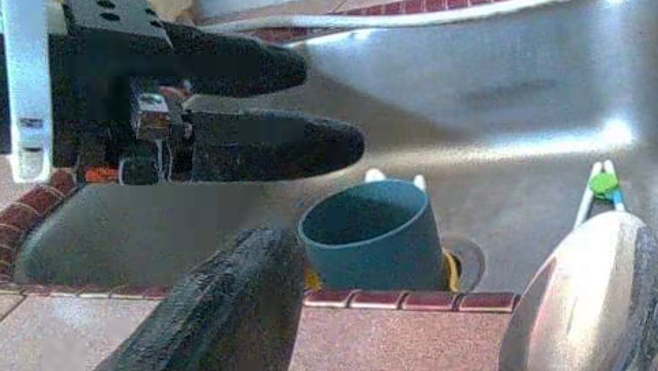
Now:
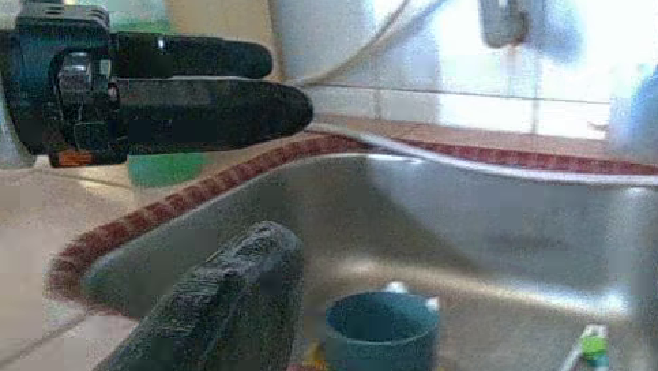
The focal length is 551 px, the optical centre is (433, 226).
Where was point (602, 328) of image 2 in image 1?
[610, 162]
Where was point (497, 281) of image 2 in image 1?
[483, 142]
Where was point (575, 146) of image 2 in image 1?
out of view
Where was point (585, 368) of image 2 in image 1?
[600, 210]
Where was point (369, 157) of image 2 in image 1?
[309, 43]
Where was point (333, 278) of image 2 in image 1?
[309, 188]
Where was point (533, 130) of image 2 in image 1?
out of view
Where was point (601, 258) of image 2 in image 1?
[592, 86]
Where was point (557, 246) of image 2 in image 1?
[541, 86]
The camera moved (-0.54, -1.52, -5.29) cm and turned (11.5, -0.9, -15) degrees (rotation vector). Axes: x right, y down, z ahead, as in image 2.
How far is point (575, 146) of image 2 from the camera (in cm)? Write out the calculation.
Match in image 1: out of view, so can't triangulate
Depth ≈ 53.3 cm
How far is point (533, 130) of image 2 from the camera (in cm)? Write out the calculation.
Match in image 1: out of view, so can't triangulate
Depth ≈ 57.7 cm
